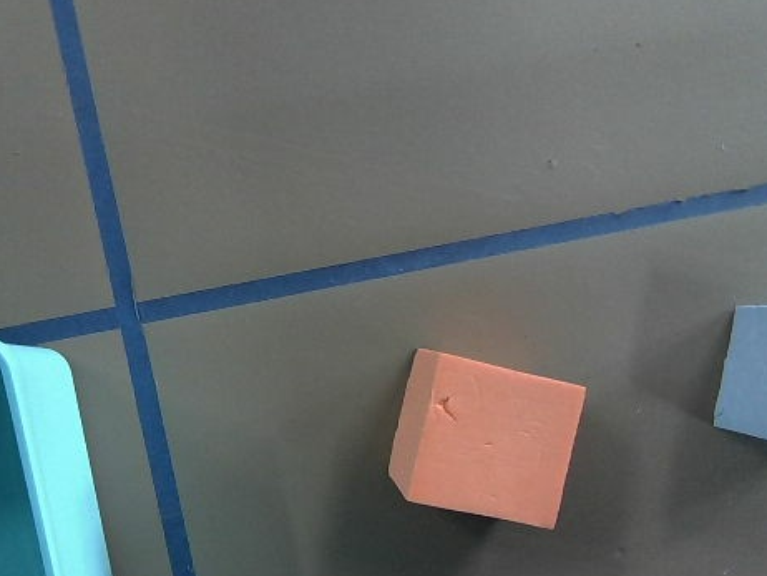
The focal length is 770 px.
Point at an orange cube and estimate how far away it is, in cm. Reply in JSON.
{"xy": [485, 435], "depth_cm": 30.8}
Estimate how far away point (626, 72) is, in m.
0.371
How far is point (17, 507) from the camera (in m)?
0.342
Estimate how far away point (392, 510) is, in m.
0.365
